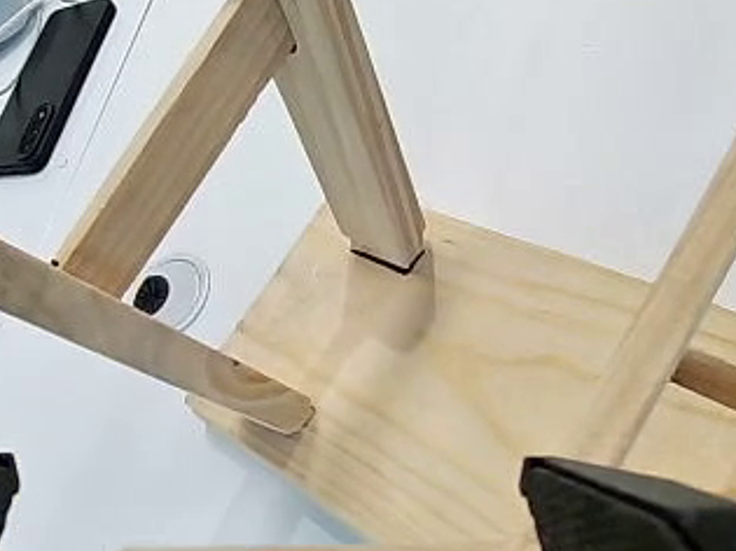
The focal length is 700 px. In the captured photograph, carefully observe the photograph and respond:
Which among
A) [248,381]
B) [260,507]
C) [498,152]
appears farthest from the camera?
[498,152]

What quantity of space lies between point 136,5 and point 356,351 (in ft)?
1.39

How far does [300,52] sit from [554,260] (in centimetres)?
12.5

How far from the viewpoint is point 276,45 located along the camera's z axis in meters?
0.22

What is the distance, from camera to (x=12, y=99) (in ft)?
1.94

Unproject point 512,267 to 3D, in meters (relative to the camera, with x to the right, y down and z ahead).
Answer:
(0.054, -0.001, 0.290)

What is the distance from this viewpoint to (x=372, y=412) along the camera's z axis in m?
0.28

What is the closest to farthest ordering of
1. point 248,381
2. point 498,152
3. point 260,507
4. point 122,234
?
point 122,234, point 248,381, point 260,507, point 498,152

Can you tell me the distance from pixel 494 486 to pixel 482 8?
10.93 inches

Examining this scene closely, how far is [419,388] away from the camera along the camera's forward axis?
0.905 feet

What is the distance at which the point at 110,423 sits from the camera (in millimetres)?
374

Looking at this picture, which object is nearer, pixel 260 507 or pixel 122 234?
pixel 122 234

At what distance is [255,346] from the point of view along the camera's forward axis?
316 millimetres

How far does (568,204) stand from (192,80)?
7.39 inches

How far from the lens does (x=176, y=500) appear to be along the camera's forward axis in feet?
1.08

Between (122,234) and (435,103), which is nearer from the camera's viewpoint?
(122,234)

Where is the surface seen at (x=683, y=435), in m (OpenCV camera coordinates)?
(0.103, 0.054, 0.245)

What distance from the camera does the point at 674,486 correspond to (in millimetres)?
80

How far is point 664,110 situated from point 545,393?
0.500 feet

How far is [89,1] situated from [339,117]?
473 millimetres

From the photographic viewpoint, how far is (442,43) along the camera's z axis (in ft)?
1.40

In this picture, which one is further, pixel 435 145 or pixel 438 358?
pixel 435 145

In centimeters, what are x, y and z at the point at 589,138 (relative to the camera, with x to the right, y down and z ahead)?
(9.6, -5.7, 35.4)
